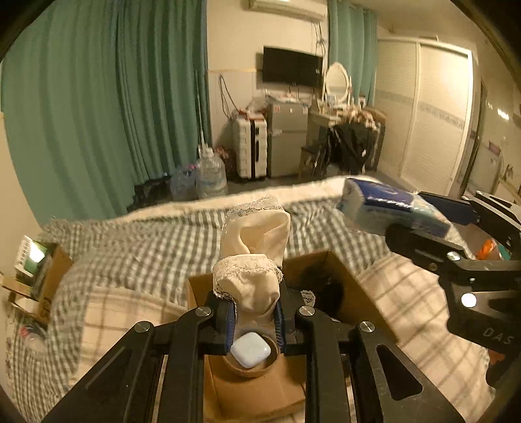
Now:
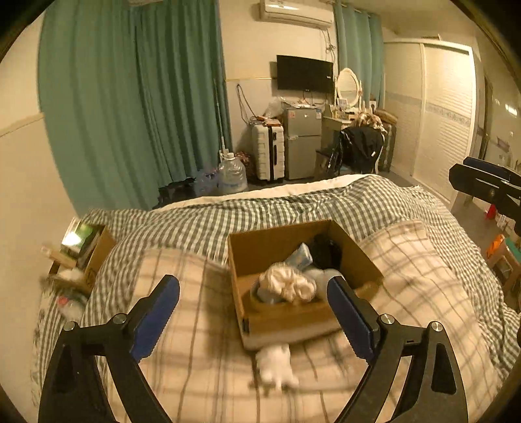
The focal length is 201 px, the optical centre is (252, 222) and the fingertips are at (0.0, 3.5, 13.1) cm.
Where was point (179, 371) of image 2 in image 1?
out of view
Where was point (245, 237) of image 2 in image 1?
[207, 279]
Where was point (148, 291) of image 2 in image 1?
[96, 347]
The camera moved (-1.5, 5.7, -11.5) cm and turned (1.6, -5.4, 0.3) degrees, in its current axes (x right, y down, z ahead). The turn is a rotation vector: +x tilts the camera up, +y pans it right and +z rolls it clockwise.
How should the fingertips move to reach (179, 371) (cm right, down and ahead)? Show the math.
In image 1: out of view, so can't triangulate
Estimated depth ≈ 20.7 cm
Right of the camera ≈ -10.1 cm
Down from the camera ≈ 20.5 cm
From the fingertips = (right, down, depth) − fingertips = (-10.1, 20.5, 20.7) − (0.0, 3.5, 13.1) = (-10.1, 17.0, 7.6) cm
Would the fingertips close on that exact spot? no
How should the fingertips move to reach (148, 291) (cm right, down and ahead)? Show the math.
In image 1: (96, 347)
Lens distortion: too large to triangulate
Estimated depth ≈ 30.7 cm
Right of the camera ≈ -18.4 cm
Down from the camera ≈ 12.3 cm
From the fingertips = (right, down, depth) − fingertips = (-18.4, 12.3, 30.7) − (0.0, 3.5, 13.1) = (-18.4, 8.8, 17.6) cm
Would the fingertips close on that exact spot? no
